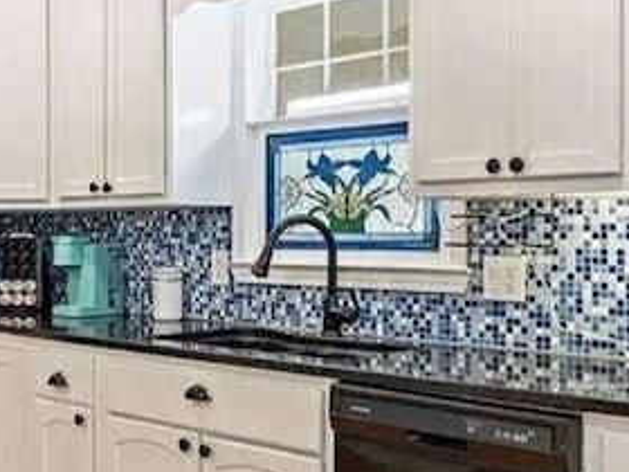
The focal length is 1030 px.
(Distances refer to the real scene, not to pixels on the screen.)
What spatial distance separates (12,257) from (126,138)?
720 millimetres

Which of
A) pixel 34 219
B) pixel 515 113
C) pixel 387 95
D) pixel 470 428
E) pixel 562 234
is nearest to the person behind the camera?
pixel 515 113

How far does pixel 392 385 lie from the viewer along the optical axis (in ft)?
6.64

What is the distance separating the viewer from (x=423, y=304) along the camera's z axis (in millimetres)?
2584

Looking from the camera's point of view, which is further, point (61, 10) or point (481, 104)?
point (61, 10)

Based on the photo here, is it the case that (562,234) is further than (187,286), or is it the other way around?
(187,286)

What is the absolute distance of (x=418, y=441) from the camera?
1.97 metres

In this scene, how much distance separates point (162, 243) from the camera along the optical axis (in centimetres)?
322

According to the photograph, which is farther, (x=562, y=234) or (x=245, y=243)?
(x=245, y=243)

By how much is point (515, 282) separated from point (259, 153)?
97 centimetres

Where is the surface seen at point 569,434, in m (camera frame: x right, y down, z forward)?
(0.42, 0.34, 1.81)

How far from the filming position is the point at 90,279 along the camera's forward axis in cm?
318

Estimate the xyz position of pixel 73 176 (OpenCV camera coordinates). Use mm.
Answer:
(-745, -184, 3106)

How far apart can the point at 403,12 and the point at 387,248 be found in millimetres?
625

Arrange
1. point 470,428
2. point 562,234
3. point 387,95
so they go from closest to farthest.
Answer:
point 470,428, point 562,234, point 387,95

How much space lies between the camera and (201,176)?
295cm

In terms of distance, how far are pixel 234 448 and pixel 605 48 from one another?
48.7 inches

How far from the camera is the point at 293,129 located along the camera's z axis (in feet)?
9.83

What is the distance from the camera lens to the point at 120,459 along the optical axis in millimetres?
2589

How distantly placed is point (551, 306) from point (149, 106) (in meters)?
1.25

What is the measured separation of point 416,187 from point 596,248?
449 millimetres

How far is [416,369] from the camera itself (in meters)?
2.08

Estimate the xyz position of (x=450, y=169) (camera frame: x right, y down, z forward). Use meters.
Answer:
(0.26, -0.13, 2.01)
